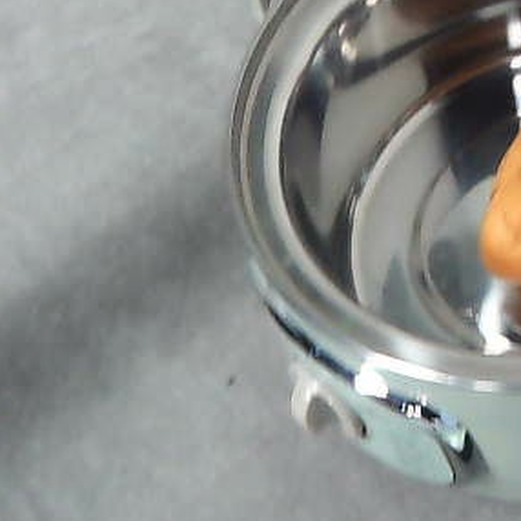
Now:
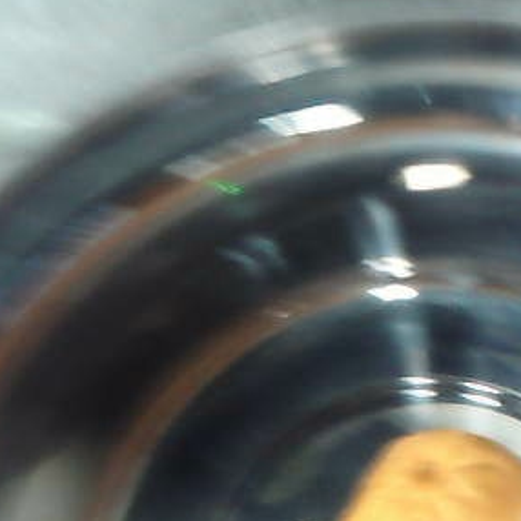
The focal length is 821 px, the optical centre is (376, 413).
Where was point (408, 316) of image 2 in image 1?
out of view
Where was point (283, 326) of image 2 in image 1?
[475, 72]
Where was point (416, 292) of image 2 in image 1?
out of view
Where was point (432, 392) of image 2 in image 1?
out of view
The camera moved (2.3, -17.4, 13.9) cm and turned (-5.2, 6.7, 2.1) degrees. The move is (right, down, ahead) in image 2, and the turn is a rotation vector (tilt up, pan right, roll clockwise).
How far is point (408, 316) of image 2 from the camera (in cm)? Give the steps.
Same point in image 1: out of view, so can't triangulate
Estimated depth ≈ 23.9 cm
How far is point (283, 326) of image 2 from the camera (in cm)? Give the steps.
Same point in image 1: (475, 72)
Lens distortion: small
With the camera's turn undone = (475, 72) rotated by (5.2, -6.7, -2.1) degrees = (366, -18)
Parallax in y = -18 - 326 = -344 px
Pixels from centre = -18 - 413 = -431 px
Depth = (focal length × move down - pixels from centre × move ahead) / parallax = (821 × (-17.4) - (-431) × 13.9) / (-344) = (-14285.4 - (-5990.9)) / (-344) = -8294.5 / (-344) = 24.1 cm
